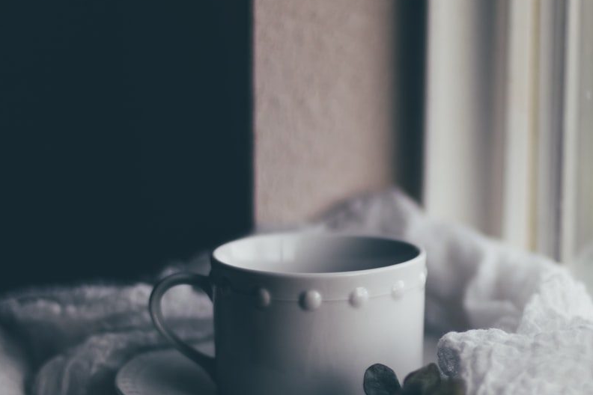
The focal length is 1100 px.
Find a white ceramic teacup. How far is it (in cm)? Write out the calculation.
Position in the image: (307, 323)
Opposite edges: (174, 343), (424, 303)
Size in the image = √((424 - 174)² + (343 - 303)²) = 253 px
Real size ≈ 9.9 cm
Distance from the camera = focal length · real size / size in the image = 1100 · 9.9 / 253 = 43.0 cm
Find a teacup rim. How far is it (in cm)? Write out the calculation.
Position in the image: (318, 274)
Opposite edges: (210, 256), (426, 254)
Size in the image = √((426 - 210)² + (256 - 254)²) = 216 px
Real size ≈ 8.7 cm
Distance from the camera = focal length · real size / size in the image = 1100 · 8.7 / 216 = 44.3 cm
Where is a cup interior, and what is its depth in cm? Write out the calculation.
Position in the image: (314, 253)
Opposite edges: (213, 254), (420, 253)
Size in the image = √((420 - 213)² + (254 - 253)²) = 207 px
Real size ≈ 9.5 cm
Distance from the camera = focal length · real size / size in the image = 1100 · 9.5 / 207 = 50.5 cm
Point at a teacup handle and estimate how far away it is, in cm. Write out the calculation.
Position in the image: (160, 320)
Opposite edges: (172, 274), (210, 374)
Size in the image = √((210 - 172)² + (374 - 274)²) = 107 px
Real size ≈ 4.6 cm
Distance from the camera = focal length · real size / size in the image = 1100 · 4.6 / 107 = 47.3 cm
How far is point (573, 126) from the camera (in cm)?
56.8
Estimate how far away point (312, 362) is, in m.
0.424
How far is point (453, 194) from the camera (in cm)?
64.1
